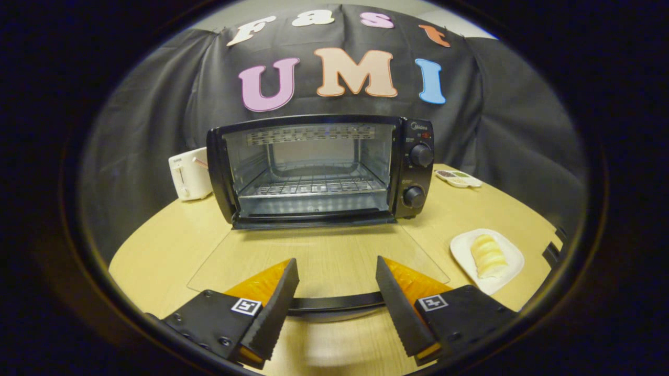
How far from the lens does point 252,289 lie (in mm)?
81

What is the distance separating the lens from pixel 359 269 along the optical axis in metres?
0.195

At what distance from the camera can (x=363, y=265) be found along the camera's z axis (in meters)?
0.202

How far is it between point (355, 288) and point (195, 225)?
1.188 ft

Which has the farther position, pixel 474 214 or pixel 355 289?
pixel 474 214

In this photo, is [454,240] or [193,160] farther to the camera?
[193,160]

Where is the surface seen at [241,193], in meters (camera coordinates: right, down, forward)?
(-0.165, 0.010, 0.274)

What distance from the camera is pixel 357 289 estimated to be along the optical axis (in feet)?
0.539

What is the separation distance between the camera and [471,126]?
650 mm

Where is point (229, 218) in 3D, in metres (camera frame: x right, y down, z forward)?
(-0.183, 0.059, 0.253)

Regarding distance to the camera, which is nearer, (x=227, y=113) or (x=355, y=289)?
(x=355, y=289)

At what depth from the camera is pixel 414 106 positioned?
0.621 m

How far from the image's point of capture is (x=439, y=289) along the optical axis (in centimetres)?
7.3

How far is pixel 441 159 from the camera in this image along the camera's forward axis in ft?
2.413

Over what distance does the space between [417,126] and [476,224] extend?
25.8 centimetres

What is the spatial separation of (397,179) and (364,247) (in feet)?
0.432

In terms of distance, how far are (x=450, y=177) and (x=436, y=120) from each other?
364mm

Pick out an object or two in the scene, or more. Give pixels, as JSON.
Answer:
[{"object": "white plate", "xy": [509, 253]}, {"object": "black toaster oven", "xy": [318, 169]}, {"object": "pale ridged pastry", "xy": [489, 256]}, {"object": "white toaster", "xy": [188, 174]}]
